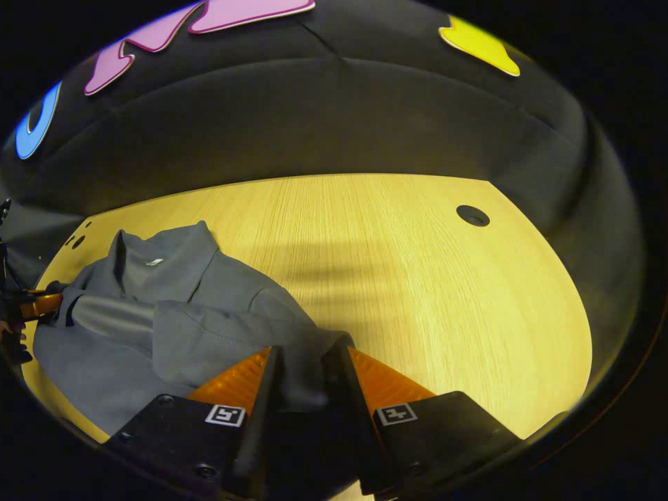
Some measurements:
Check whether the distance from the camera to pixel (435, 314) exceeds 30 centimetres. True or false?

False.

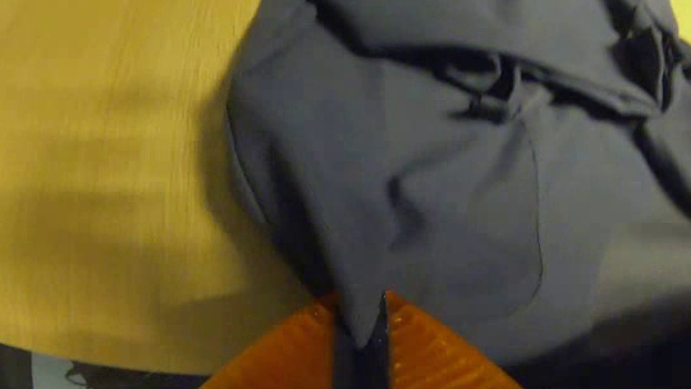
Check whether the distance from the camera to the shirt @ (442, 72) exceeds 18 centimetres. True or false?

True.

